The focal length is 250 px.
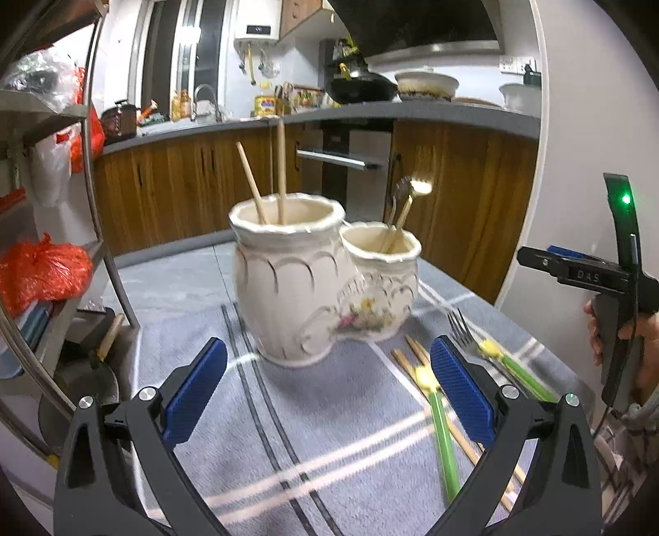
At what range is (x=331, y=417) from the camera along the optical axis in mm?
174

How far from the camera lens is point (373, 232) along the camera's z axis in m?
0.26

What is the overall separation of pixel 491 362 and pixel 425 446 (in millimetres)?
125

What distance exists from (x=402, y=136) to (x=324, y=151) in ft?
1.36

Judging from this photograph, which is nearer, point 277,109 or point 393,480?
point 393,480

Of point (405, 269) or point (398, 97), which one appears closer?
point (405, 269)

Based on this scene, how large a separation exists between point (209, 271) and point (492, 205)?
132.5 centimetres

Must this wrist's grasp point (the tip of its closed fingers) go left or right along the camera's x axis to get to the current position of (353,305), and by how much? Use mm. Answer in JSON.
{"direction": "right", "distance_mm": 22}

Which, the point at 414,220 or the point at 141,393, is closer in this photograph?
the point at 141,393

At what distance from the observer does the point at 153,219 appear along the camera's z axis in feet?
4.11

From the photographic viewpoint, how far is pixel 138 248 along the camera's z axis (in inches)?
50.26

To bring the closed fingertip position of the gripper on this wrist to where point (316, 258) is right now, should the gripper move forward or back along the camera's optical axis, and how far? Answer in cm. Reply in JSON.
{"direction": "forward", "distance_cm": 3.4}

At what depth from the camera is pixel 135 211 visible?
116.8cm

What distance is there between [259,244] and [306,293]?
0.146 feet

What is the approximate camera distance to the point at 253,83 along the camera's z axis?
1.56 m

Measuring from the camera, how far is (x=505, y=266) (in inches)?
16.48

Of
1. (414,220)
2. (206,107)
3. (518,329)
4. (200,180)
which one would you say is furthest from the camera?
(206,107)

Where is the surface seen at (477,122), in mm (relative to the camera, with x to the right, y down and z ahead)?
(288, -282, 357)

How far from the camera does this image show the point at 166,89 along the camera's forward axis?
1.32 meters

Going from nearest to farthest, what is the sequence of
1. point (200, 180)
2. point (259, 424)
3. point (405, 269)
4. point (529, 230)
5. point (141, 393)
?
point (141, 393) → point (259, 424) → point (405, 269) → point (529, 230) → point (200, 180)

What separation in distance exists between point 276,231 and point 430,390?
0.586 feet

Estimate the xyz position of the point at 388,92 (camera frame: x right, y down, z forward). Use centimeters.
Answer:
(27.8, -80.0, 91.4)

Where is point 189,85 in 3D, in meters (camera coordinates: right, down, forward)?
(-1.108, -1.494, 1.411)

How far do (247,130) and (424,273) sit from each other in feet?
4.64

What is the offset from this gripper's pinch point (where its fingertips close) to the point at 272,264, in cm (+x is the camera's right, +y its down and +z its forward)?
(-3.4, -3.9, 2.9)

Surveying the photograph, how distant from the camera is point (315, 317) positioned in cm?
17.9

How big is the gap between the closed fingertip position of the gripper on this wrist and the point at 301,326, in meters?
0.05
